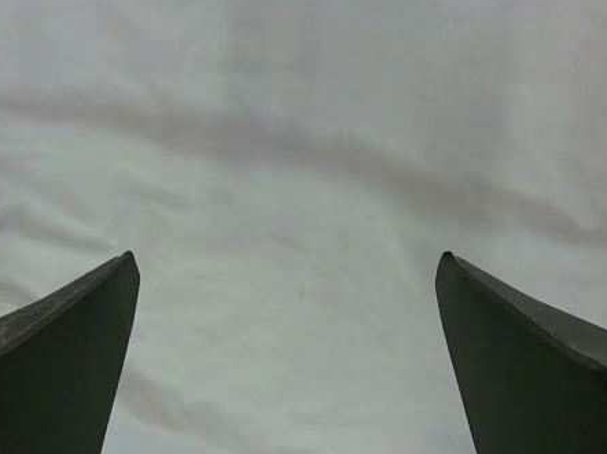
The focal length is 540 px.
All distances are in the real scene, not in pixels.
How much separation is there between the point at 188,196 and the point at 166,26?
10.3 cm

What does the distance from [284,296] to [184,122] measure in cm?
11.9

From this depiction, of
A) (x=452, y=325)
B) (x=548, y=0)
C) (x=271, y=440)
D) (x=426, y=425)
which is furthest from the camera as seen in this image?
(x=271, y=440)

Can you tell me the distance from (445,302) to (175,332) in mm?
227

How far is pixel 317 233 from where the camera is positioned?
11.96 inches

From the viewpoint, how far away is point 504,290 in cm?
11.7

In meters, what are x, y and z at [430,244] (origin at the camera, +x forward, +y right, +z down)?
(0.288, 0.067, 0.009)

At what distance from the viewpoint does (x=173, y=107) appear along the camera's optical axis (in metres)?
0.318

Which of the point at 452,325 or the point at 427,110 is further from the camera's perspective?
the point at 427,110

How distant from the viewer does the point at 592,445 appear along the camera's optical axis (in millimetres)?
76

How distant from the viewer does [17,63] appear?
1.131 ft

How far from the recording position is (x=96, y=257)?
0.344m

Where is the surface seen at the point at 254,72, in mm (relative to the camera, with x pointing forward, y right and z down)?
(303, -28, -89)

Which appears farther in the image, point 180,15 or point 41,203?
point 41,203

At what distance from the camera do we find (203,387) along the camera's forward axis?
333 mm

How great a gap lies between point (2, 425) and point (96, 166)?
0.278 m

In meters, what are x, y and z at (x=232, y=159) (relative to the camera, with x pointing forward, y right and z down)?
(0.312, -0.041, -0.040)

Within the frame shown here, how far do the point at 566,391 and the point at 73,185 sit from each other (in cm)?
32.6

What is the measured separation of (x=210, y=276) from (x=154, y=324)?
5.1cm

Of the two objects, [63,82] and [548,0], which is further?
[63,82]

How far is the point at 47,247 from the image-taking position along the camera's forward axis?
353mm

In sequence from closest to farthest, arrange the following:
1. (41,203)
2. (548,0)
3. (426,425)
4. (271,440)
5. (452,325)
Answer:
(452,325) → (548,0) → (426,425) → (271,440) → (41,203)

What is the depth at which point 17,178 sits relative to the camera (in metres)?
0.354
